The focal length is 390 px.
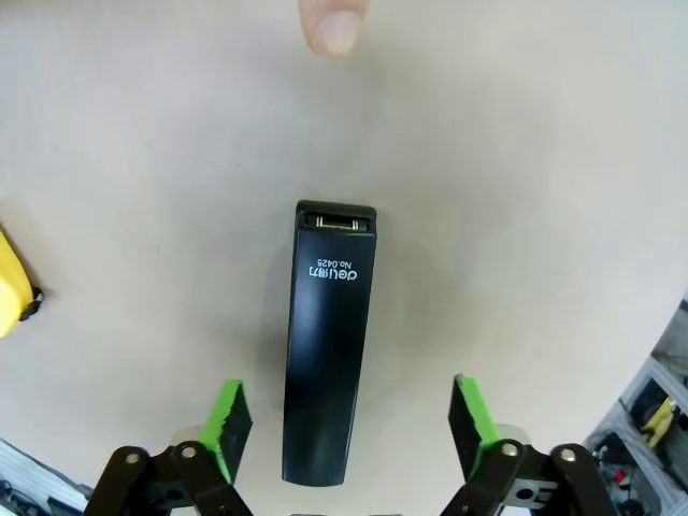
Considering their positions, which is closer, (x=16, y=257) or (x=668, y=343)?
(x=16, y=257)

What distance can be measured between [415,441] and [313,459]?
0.311ft

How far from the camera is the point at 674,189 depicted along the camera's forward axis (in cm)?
15.9

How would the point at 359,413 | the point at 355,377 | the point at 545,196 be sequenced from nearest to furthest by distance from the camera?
the point at 355,377
the point at 545,196
the point at 359,413

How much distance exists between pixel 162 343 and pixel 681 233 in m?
0.300

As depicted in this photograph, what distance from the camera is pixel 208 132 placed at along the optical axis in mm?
146

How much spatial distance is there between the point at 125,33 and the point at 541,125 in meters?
0.184

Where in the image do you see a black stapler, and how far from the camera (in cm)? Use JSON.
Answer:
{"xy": [328, 343], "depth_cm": 13.5}

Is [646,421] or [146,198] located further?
[646,421]

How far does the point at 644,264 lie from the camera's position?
0.176 m

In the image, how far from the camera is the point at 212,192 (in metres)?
0.156

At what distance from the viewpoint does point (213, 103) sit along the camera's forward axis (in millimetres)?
141

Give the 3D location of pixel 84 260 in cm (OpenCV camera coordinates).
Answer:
(-13.0, -0.4, 16.5)

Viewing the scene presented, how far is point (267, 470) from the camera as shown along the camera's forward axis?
0.736 ft

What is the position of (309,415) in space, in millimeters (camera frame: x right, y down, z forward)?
(-13, 56, 140)

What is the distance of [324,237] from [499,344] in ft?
0.389

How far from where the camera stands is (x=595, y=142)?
15.0 centimetres

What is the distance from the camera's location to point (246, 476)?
0.747 feet
